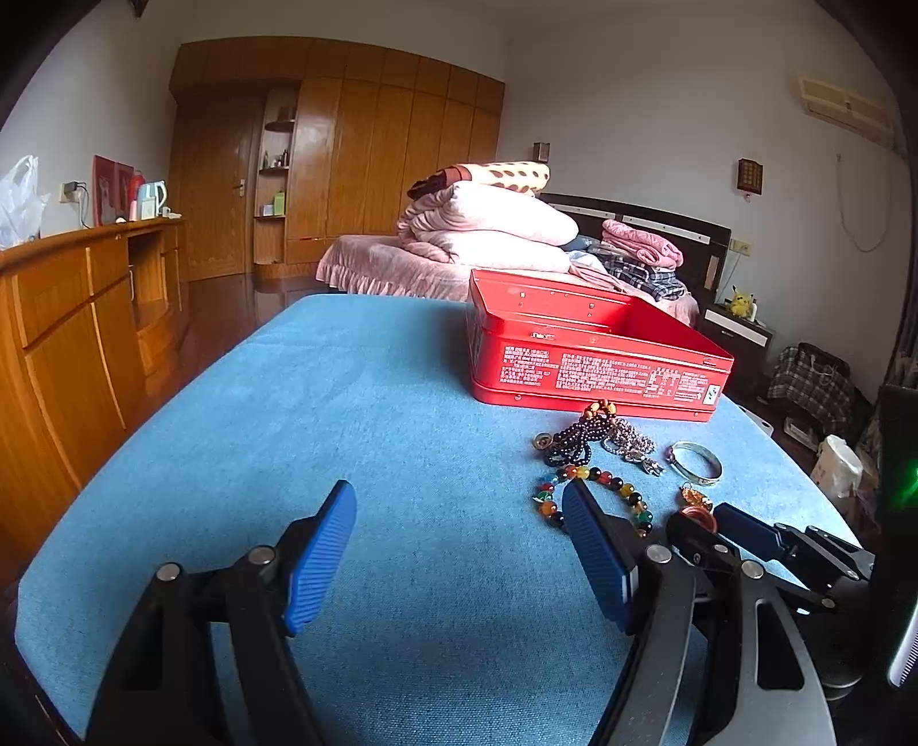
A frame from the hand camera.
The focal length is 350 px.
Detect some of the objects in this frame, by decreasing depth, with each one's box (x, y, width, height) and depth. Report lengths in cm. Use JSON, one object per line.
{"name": "yellow plush toy", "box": [728, 286, 26, 33], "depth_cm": 159.5}
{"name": "black nightstand", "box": [697, 305, 77, 93], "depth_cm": 154.7}
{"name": "pink folded quilt", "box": [602, 219, 81, 51], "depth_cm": 153.5}
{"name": "pink folded quilt", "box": [402, 230, 168, 43], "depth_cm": 123.2}
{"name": "pink folded quilt", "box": [396, 181, 182, 65], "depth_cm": 108.0}
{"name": "red tin box", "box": [466, 269, 267, 152], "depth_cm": 24.5}
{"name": "colorful bead bracelet", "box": [532, 465, 122, 73], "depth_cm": 17.2}

